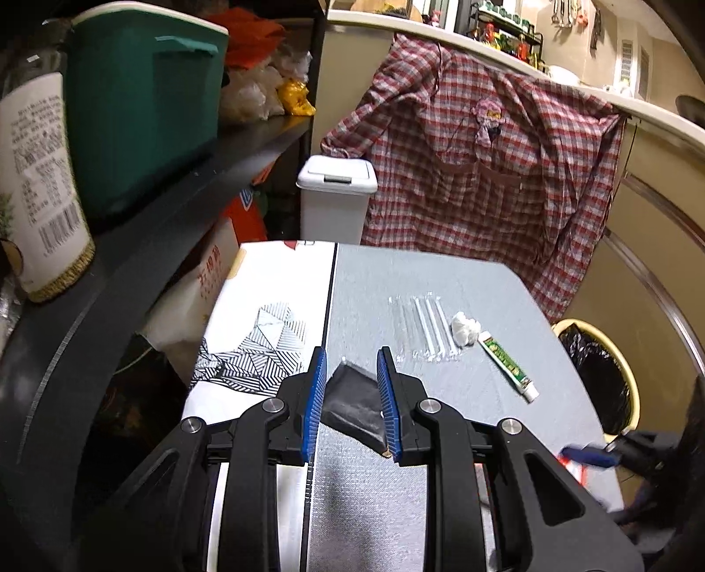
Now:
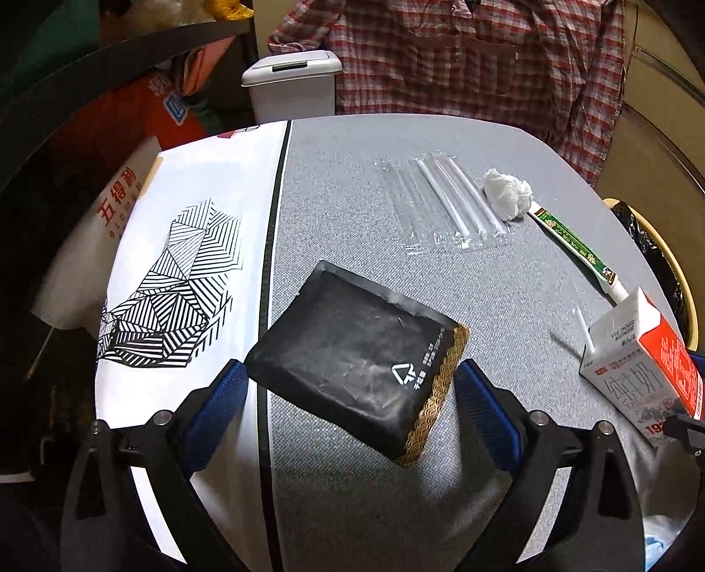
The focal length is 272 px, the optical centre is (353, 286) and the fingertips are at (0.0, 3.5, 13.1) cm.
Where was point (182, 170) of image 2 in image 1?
[261, 267]
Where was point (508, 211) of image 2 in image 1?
[462, 341]
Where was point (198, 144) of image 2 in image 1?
[271, 246]
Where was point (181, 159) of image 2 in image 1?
[259, 256]
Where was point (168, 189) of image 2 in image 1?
[252, 280]
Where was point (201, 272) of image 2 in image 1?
[284, 348]
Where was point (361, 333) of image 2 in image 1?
[364, 395]
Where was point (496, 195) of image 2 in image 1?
[456, 331]
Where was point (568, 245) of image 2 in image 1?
[500, 363]
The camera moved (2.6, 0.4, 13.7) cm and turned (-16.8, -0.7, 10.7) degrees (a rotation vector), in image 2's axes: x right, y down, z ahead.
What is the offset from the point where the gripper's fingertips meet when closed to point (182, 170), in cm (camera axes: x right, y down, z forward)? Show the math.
Match in image 1: (261, 267)
Lens distortion: too large to triangulate
Depth ~ 19.1 cm
Right of the camera ~ -15.2 cm
Down from the camera ~ -10.3 cm
Offset = (right, down, depth) - fingertips = (-15.2, -10.3, 19.1) - (0.0, 3.5, 13.1) = (-15.2, -13.8, 6.0) cm
Is that point where the fingertips would close? no
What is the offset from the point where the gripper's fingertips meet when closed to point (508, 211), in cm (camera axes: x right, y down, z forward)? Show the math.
Match in image 1: (462, 341)
Lens distortion: too large to triangulate
Depth ~ 16.2 cm
Right of the camera ~ 10.8 cm
Down from the camera ~ -5.2 cm
Offset = (right, down, depth) - fingertips = (10.8, -5.2, 16.2) - (0.0, 3.5, 13.1) = (10.8, -8.7, 3.1) cm
Is that point where the fingertips would close? no
